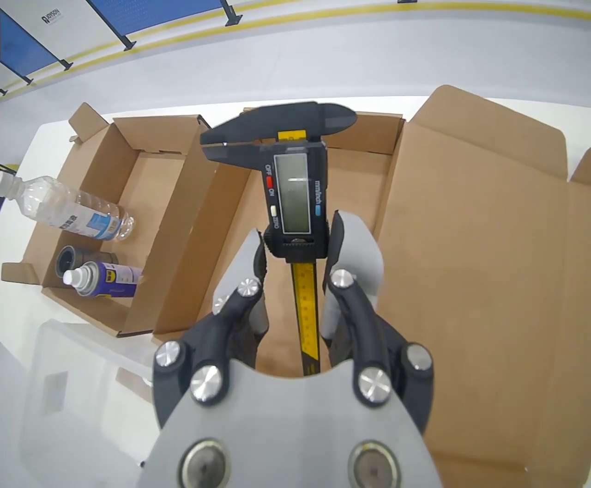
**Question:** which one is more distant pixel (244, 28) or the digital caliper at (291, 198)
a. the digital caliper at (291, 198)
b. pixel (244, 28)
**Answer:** b

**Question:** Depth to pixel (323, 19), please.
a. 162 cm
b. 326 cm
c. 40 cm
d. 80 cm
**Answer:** a

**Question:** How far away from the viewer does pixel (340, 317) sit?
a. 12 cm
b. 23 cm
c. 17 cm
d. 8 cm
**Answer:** d

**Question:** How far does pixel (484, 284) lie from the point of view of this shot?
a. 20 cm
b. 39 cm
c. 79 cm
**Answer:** a

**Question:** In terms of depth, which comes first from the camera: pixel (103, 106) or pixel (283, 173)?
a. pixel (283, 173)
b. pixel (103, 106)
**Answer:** a

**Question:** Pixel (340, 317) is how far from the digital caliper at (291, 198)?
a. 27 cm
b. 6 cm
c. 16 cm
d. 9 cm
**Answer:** b

